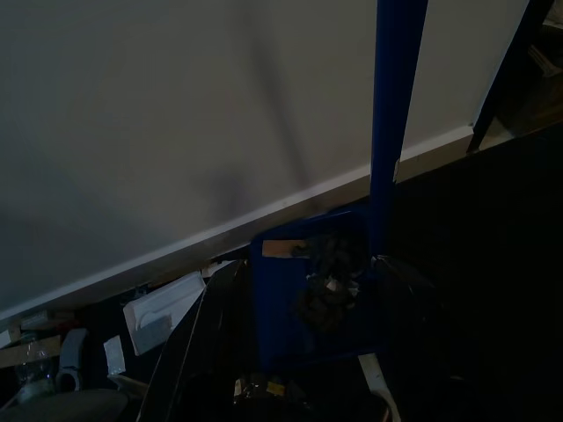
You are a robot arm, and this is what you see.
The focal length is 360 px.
Estimate the true distance between the bottle @ (x=31, y=374) and the spot at pixel (x=132, y=112).
=> Measured in 3D, the distance from the bottle @ (x=31, y=374) to the spot at pixel (x=132, y=112) is 60.9 centimetres.
From this vantage point, how far off is the bottle @ (x=31, y=374)?
=> Relative to the camera, the bottle @ (x=31, y=374) sits at a depth of 67.4 centimetres.
Determine the distance from the brown scrap @ (x=284, y=250) to the spot at pixel (x=323, y=53).
=> The distance of the brown scrap @ (x=284, y=250) from the spot at pixel (x=323, y=53) is about 36.7 centimetres.
What's the depth to the brown scrap @ (x=284, y=250)?
=> The estimated depth of the brown scrap @ (x=284, y=250) from the camera is 64.5 centimetres.
How far away does the spot at pixel (x=169, y=119) sit from the point where this was shot?
=> The z-distance from the camera to the spot at pixel (x=169, y=119) is 39.4 centimetres.
Which is nearer in depth, the spot at pixel (x=250, y=215) or the spot at pixel (x=97, y=105)?
=> Comparing the spot at pixel (x=250, y=215) with the spot at pixel (x=97, y=105), the nearer to the camera is the spot at pixel (x=97, y=105).
How far into the scene is the spot at pixel (x=108, y=289), counting from the camera?
=> The range from the camera to the spot at pixel (x=108, y=289) is 69.1 centimetres.
What distance is there between the spot at pixel (x=250, y=215) and the spot at pixel (x=108, y=289)?
=> Measured point to point, the spot at pixel (x=250, y=215) and the spot at pixel (x=108, y=289) are 32.7 centimetres apart.
